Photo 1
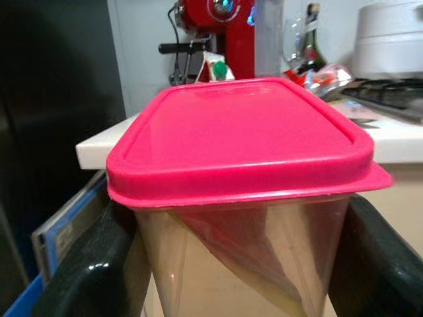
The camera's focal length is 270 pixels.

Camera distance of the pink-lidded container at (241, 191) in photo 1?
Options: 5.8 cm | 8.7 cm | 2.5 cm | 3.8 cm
5.8 cm
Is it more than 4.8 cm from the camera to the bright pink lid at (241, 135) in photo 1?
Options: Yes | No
Yes
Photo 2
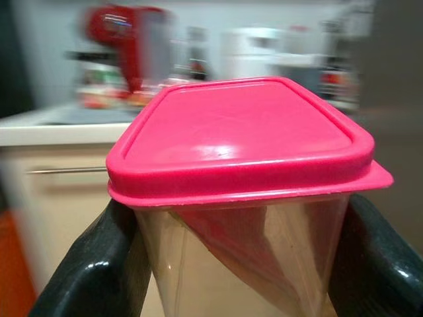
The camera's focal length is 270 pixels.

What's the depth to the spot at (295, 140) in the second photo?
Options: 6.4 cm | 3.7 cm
6.4 cm
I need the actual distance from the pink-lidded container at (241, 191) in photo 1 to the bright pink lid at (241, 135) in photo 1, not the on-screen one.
2.0 cm
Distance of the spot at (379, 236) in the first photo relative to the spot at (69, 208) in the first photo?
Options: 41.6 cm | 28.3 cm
41.6 cm
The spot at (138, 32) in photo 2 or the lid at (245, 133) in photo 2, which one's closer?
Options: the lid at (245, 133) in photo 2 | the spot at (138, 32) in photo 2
the lid at (245, 133) in photo 2
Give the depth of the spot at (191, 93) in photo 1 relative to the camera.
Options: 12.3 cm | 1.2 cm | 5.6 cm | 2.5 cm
12.3 cm
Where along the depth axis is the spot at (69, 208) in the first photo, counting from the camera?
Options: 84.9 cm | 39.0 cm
39.0 cm
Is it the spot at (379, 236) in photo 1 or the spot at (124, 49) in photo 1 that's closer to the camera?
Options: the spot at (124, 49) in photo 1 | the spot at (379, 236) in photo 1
the spot at (379, 236) in photo 1
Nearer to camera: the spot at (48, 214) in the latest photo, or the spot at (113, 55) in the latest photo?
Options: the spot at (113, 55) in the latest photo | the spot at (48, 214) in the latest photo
the spot at (48, 214) in the latest photo
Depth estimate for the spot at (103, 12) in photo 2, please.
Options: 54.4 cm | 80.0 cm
80.0 cm
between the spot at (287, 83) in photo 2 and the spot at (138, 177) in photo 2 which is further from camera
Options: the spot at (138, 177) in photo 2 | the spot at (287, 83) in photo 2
the spot at (287, 83) in photo 2
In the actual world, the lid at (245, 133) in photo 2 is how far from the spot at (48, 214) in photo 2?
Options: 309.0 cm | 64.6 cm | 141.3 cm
64.6 cm
